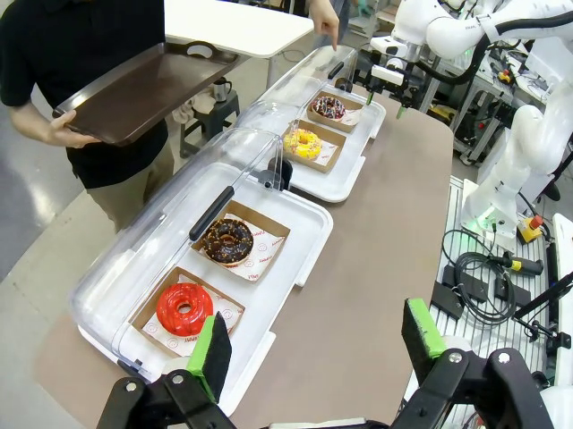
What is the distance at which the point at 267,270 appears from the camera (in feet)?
1.877

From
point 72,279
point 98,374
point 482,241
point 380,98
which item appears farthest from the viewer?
point 72,279

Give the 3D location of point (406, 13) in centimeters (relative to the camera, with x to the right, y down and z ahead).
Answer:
(27.6, -47.1, 60.3)

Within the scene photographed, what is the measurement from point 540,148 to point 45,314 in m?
1.945

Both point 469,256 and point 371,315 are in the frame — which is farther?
point 469,256

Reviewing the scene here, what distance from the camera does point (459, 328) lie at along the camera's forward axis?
2.369ft

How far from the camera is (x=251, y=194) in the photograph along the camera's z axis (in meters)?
0.662

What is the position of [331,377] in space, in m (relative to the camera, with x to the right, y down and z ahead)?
(0.075, 0.261, 0.488)

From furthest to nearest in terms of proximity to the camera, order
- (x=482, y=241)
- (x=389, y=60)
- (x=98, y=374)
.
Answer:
(x=482, y=241) > (x=389, y=60) > (x=98, y=374)

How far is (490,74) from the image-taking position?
1890mm

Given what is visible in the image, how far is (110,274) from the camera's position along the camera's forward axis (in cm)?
45.7

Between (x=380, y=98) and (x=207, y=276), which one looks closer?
(x=207, y=276)

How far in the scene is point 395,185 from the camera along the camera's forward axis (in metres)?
0.765

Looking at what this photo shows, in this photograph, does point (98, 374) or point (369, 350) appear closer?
point (98, 374)

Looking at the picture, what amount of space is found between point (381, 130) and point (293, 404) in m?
0.752

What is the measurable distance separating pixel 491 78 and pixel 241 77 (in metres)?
1.916

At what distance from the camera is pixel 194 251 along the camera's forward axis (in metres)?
0.565

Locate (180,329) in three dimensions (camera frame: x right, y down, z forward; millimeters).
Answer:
(-163, 170, 463)

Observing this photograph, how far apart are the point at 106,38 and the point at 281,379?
0.694 meters

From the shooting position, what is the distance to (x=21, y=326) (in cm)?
110.2

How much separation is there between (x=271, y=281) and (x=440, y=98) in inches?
111.42

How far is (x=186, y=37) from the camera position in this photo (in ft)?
4.242

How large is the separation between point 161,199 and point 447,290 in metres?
0.714
